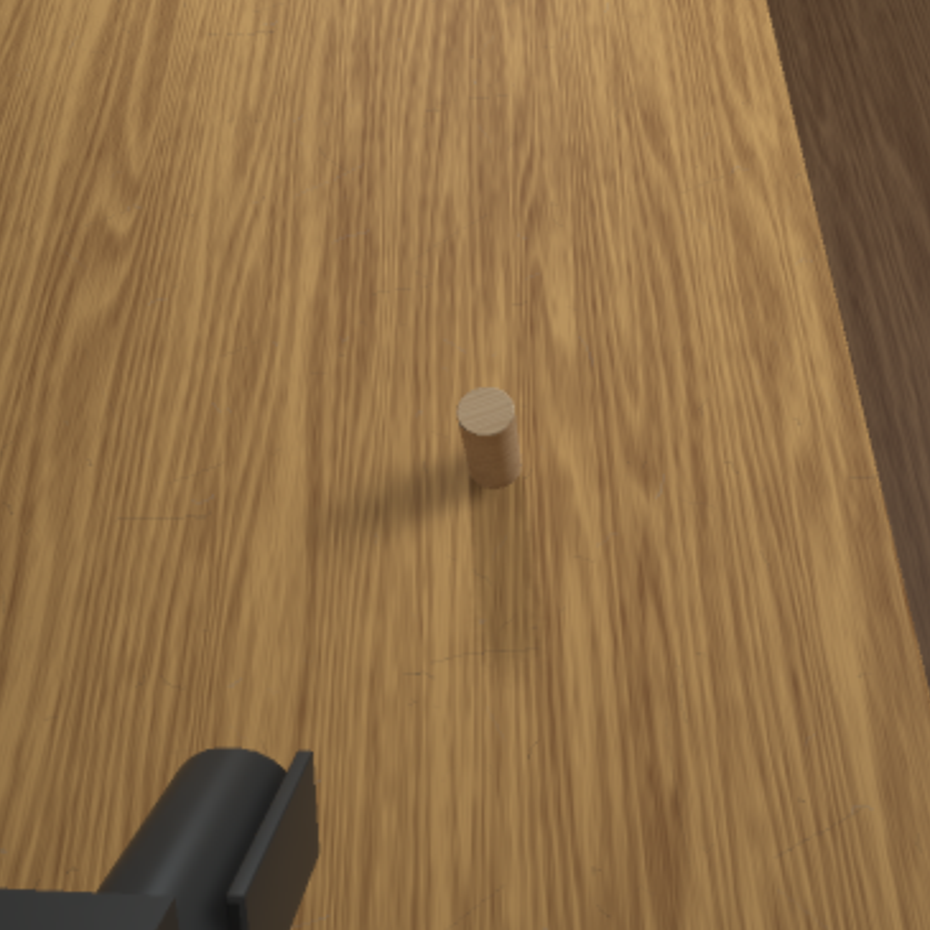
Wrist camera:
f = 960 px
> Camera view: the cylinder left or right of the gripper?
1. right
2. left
2.
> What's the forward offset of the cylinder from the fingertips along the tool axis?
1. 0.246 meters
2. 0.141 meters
1.
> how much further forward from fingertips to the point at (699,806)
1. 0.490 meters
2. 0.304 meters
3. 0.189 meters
3.
